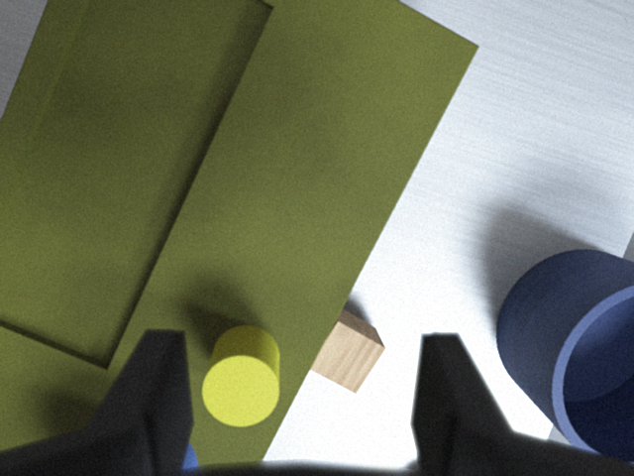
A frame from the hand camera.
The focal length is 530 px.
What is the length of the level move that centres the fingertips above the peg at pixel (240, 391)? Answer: 25 mm
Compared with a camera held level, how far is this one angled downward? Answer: 78 degrees
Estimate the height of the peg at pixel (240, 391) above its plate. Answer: 22 mm
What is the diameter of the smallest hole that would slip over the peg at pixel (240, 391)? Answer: 20 mm
